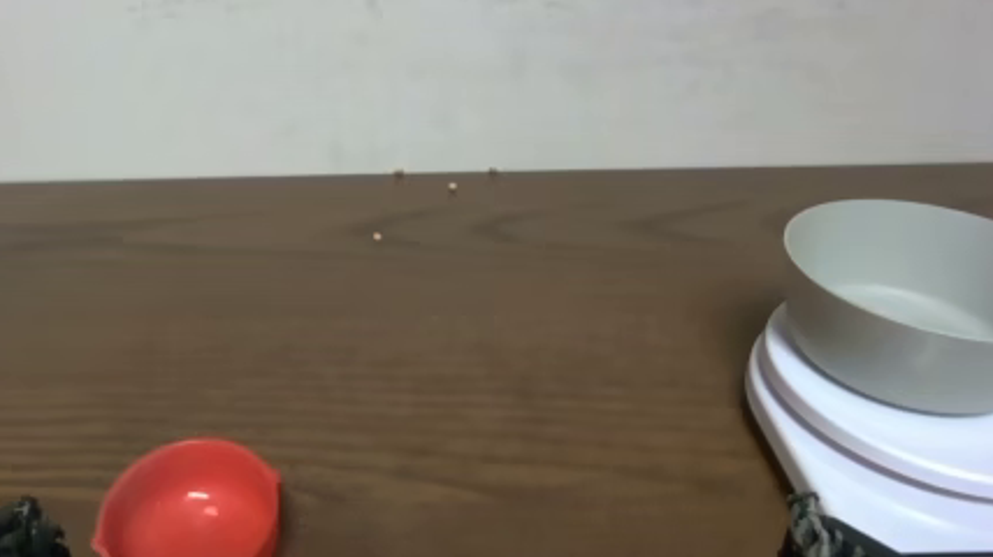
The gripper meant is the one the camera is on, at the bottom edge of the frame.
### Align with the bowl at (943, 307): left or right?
right

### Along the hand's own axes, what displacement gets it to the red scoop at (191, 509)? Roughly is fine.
9 centimetres to the left, 14 centimetres down and 16 centimetres forward

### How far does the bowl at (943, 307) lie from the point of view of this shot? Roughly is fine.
36 centimetres

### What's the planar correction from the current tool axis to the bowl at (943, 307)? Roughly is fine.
25 centimetres to the right and 9 centimetres down

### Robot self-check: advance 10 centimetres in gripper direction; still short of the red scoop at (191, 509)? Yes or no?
yes

